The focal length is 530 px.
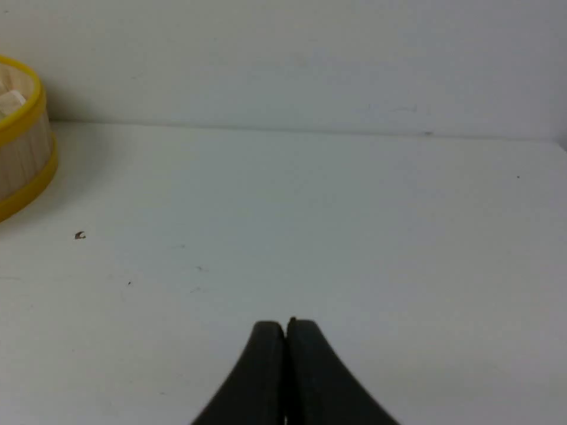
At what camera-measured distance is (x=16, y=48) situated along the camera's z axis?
0.532 metres

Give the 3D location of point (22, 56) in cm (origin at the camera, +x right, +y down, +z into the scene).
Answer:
(-26.2, -15.7, 53.6)

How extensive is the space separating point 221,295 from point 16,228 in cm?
17.5

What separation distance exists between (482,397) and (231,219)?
0.732 ft

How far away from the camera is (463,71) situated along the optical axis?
0.538 meters

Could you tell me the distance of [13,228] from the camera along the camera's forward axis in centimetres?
40.4

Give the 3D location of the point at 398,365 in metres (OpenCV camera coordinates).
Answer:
(0.067, 0.089, 0.311)

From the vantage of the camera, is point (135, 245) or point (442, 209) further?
point (442, 209)

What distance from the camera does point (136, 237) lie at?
1.316 ft

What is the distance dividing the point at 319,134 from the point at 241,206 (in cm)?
16.8

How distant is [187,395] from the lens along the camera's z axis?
0.932ft

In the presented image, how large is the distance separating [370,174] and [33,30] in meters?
0.354

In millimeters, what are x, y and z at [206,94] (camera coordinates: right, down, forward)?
(-80, -123, 555)

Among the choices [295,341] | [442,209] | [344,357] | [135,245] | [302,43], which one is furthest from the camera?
[302,43]

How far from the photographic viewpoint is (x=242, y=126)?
1.885 ft

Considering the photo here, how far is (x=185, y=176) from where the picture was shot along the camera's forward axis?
0.485 meters

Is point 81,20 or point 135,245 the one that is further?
point 81,20

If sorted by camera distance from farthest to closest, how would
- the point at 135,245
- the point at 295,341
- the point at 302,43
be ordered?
the point at 302,43, the point at 135,245, the point at 295,341

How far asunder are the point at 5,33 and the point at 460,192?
1.513ft

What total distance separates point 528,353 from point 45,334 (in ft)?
0.948

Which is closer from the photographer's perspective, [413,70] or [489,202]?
[489,202]

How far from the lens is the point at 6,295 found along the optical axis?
0.342 meters

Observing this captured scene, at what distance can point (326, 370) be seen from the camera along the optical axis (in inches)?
3.60
